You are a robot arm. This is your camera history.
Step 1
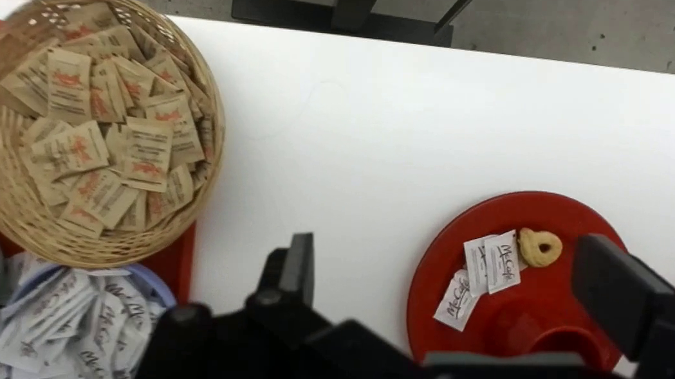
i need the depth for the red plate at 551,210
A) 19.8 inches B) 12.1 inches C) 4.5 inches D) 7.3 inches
A) 19.8 inches
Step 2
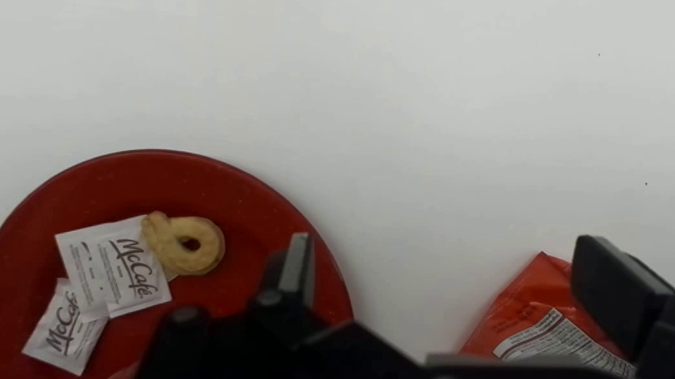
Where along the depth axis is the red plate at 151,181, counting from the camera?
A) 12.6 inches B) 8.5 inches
A) 12.6 inches
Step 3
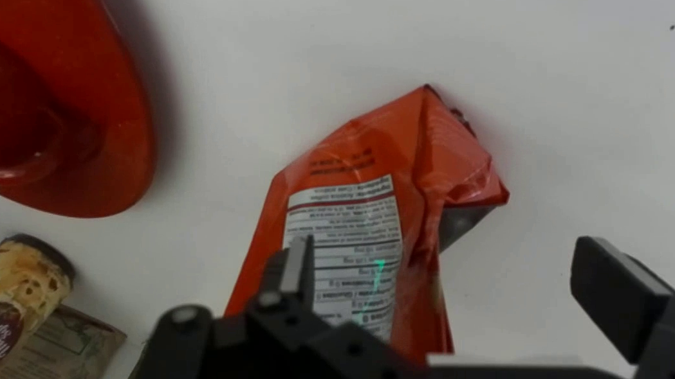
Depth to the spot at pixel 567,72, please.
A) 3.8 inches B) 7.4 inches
B) 7.4 inches
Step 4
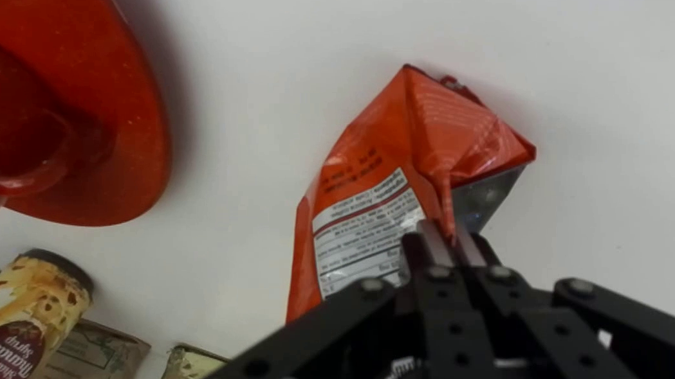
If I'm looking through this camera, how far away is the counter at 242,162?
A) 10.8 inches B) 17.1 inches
A) 10.8 inches
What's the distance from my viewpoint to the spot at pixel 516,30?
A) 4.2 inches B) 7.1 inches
B) 7.1 inches
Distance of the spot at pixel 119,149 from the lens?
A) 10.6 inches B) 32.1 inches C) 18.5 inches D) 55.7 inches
A) 10.6 inches
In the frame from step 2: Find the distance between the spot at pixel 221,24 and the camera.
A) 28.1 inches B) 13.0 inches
B) 13.0 inches
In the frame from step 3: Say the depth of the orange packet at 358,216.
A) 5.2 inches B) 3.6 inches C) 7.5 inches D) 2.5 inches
C) 7.5 inches
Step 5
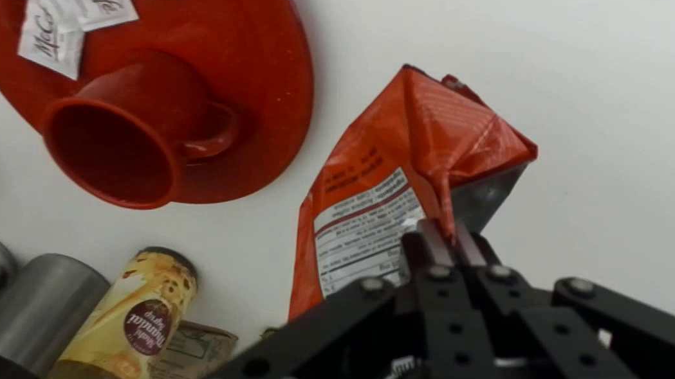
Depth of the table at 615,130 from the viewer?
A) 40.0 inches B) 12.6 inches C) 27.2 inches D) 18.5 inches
B) 12.6 inches
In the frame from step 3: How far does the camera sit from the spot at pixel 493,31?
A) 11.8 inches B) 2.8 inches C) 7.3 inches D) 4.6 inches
C) 7.3 inches
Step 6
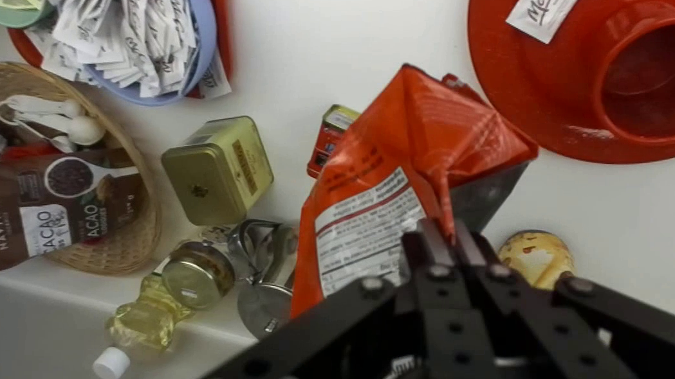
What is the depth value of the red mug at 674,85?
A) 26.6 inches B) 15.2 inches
B) 15.2 inches
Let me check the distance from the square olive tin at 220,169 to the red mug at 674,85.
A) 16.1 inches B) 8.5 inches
A) 16.1 inches
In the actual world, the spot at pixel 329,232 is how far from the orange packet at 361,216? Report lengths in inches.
0.6 inches.
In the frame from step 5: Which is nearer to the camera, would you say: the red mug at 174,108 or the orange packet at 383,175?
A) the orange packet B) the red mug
A) the orange packet
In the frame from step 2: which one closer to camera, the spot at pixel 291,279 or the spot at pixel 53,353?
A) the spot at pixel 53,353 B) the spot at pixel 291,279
B) the spot at pixel 291,279
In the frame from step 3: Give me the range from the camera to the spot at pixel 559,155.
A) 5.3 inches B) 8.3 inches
B) 8.3 inches
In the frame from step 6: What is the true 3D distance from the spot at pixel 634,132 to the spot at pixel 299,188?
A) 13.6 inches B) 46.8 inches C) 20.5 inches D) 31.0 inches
A) 13.6 inches
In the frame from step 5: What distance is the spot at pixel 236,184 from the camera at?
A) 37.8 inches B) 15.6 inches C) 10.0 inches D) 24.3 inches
B) 15.6 inches
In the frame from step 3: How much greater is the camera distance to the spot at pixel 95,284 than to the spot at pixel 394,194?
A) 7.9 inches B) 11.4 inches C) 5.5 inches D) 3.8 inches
B) 11.4 inches
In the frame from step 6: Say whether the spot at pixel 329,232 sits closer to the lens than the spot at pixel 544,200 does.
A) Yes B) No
A) Yes
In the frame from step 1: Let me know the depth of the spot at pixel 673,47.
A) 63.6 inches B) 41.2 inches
A) 63.6 inches
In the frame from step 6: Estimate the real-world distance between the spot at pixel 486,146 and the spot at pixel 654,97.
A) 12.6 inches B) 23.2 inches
A) 12.6 inches
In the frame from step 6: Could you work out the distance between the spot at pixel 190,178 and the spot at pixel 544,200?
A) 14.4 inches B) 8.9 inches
A) 14.4 inches
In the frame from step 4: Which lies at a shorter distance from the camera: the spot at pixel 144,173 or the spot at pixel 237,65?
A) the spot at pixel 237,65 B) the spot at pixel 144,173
A) the spot at pixel 237,65
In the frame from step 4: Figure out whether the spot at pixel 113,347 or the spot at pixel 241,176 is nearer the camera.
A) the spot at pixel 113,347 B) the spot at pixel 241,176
B) the spot at pixel 241,176
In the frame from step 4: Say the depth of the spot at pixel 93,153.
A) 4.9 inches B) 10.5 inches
B) 10.5 inches
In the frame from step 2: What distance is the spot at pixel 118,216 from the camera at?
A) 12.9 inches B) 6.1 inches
A) 12.9 inches
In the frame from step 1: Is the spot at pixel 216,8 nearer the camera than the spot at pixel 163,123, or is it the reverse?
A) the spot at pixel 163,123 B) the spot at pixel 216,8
A) the spot at pixel 163,123
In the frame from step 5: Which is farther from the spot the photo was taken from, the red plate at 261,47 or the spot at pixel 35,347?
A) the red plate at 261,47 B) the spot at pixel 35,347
B) the spot at pixel 35,347
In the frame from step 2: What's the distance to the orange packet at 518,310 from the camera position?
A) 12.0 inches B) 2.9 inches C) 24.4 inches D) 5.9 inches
A) 12.0 inches
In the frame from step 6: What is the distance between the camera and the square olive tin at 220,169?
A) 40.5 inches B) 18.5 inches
B) 18.5 inches
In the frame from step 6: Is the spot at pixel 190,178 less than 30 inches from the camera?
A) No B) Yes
B) Yes
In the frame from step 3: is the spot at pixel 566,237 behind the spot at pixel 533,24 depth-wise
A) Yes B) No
A) Yes
